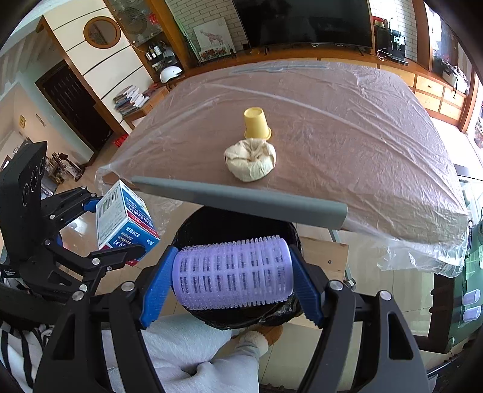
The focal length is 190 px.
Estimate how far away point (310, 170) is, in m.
0.19
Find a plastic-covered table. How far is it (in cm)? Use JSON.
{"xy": [347, 136], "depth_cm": 20.0}
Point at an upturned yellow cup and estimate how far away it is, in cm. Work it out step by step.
Position in the image: (257, 122)
Endpoints: (244, 124), (267, 123)
Span in pixels = √((267 - 244)² + (124 - 123)²) = 23 px
Physical span ≈ 2.8 cm
Distance from the camera = focal length × physical span / span in pixels = 190 × 2.8 / 23 = 23.1 cm
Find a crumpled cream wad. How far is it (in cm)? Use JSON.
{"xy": [251, 163], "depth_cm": 19.3}
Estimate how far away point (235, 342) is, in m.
0.71
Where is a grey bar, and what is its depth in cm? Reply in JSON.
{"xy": [238, 199], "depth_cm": 18.7}
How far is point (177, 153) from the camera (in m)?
0.29
